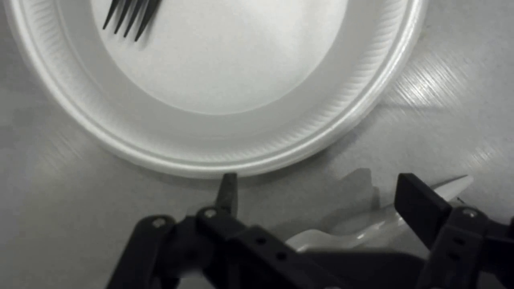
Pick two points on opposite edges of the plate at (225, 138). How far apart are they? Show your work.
Real size ≈ 17.6 cm
Opposite edges: (47, 89), (389, 89)
Apparent size = 389 - 47 = 342 px
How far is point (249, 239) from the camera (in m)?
0.092
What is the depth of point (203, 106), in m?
0.179
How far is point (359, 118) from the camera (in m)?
0.152
